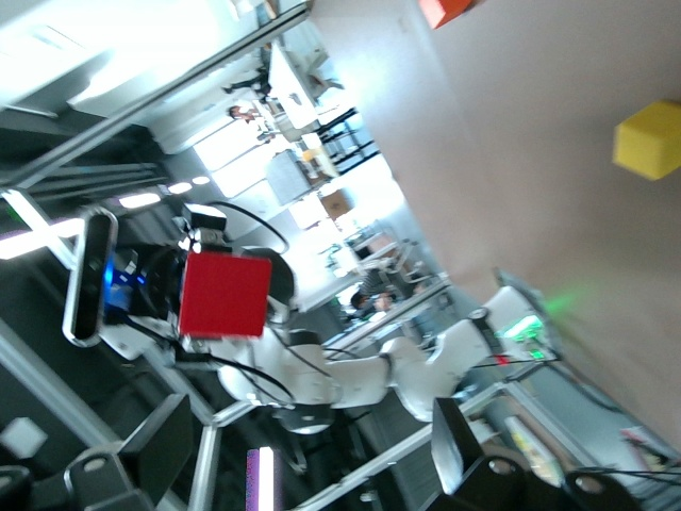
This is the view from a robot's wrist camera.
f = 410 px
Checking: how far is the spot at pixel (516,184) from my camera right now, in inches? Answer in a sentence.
The spot at pixel (516,184) sits about 30.1 inches away.
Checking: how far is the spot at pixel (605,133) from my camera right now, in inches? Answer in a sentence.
The spot at pixel (605,133) sits about 19.5 inches away.
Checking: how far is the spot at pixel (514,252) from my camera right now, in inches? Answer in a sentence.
The spot at pixel (514,252) sits about 37.3 inches away.
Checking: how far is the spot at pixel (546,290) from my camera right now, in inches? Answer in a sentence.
The spot at pixel (546,290) sits about 35.3 inches away.
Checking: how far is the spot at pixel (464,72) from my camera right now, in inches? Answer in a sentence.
The spot at pixel (464,72) sits about 28.0 inches away.
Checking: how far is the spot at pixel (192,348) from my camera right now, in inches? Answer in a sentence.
The spot at pixel (192,348) sits about 14.9 inches away.
